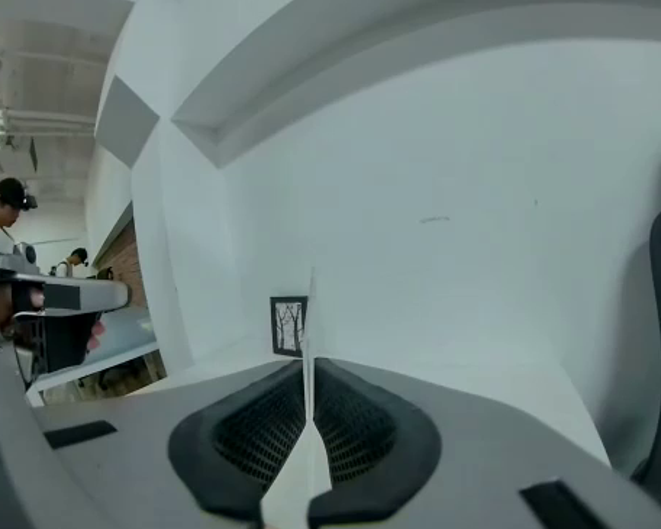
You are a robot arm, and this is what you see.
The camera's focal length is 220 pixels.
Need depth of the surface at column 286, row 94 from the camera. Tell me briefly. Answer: About 45.4 cm from the camera.
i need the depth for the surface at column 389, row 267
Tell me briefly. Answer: I'd say 41.5 cm.
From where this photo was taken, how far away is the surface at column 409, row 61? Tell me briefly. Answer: Approximately 31.4 cm.
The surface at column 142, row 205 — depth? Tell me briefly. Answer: 59.0 cm, roughly.
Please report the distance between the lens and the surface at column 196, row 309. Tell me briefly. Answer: It's 54.0 cm away.
